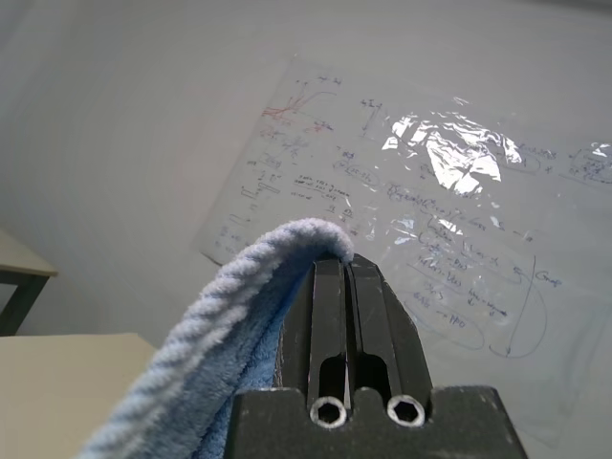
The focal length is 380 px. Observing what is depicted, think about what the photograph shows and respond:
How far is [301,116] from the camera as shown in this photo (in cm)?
131.8

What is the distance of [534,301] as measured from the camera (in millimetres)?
1024

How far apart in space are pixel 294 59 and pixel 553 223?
1.002m

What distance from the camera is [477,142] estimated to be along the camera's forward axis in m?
1.160

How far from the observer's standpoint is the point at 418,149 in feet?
3.935

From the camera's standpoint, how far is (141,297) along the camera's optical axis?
1356 mm

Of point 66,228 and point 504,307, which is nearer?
point 504,307

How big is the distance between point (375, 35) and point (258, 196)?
0.696m

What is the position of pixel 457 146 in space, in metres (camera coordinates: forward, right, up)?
(1.172, 0.485, 0.262)

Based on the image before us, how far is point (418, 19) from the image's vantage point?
50.68 inches

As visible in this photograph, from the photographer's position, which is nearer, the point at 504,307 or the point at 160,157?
the point at 504,307

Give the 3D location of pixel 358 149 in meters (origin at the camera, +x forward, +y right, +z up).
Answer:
(1.246, 0.185, 0.268)

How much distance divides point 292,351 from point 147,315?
4.586 feet

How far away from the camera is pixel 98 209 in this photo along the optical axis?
145.8cm

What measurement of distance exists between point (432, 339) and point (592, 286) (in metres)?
0.439

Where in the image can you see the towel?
(230, 325)

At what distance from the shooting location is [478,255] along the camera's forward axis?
108.9 centimetres
